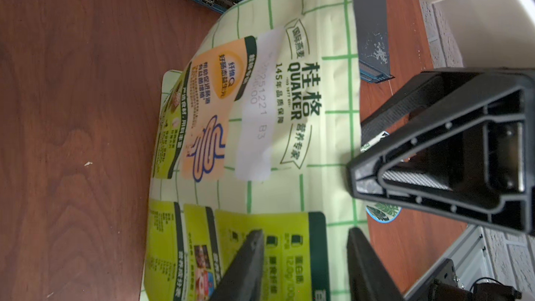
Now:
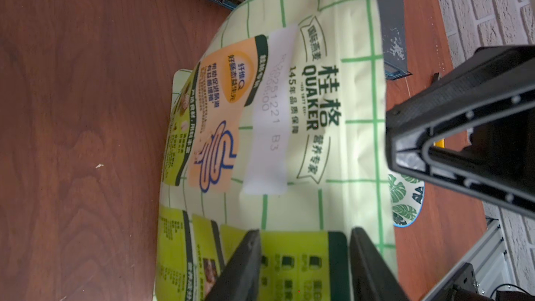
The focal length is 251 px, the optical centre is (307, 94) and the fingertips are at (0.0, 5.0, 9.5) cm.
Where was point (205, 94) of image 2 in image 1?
[196, 91]
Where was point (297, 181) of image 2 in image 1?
[280, 166]
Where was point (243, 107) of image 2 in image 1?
[233, 102]
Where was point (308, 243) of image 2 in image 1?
[290, 224]
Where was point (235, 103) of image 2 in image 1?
[225, 99]
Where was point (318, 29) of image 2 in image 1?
[302, 30]
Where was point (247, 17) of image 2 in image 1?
[236, 20]
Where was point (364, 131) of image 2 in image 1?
[341, 120]
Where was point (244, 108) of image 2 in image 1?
[234, 103]
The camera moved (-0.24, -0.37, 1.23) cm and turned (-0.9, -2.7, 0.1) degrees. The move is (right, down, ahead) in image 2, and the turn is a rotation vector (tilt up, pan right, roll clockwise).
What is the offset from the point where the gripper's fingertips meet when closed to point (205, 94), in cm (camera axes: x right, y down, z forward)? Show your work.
Same point in image 1: (196, 91)
Lens distortion: small
Corrected for the turn = (196, 91) rotated by (0.9, 2.7, -0.1) degrees = (210, 87)
Disparity in y = 87 - 94 = -7 px, too small to triangulate
Estimated depth ≈ 14.4 cm
Right of the camera = (x - centre x) × depth / focal length = (205 - 307) × 14.4 / 251 = -5.9 cm
Down from the camera = (y - centre y) × depth / focal length = (94 - 94) × 14.4 / 251 = 0.0 cm
From the fingertips = (right, down, depth) - fingertips = (-5.9, 0.0, 14.4) - (0.0, 5.0, 9.5) = (-5.9, -5.0, 4.9) cm
Between the fingers? no
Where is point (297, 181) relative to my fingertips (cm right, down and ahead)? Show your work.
Same point in image 1: (280, 166)
Lens distortion: small
Corrected for the turn = (280, 166) rotated by (0.9, 2.7, -0.1) degrees = (292, 162)
Disparity in y = 162 - 181 = -19 px
Pixels from centre = 162 - 94 = 68 px
Depth = (focal length × move down - pixels from centre × move ahead) / disparity = (251 × (-0.37) - 68 × 1.23) / (-19) = (-92.87 - 83.64) / (-19) = -176.51 / (-19) = 9.3 cm
Right of the camera ≈ -0.4 cm
Down from the camera ≈ 3.0 cm
From the fingertips = (right, down, depth) - fingertips = (-0.4, 3.0, 9.3) - (0.0, 5.0, 9.5) = (-0.4, -2.0, -0.2) cm
Between the fingers? no
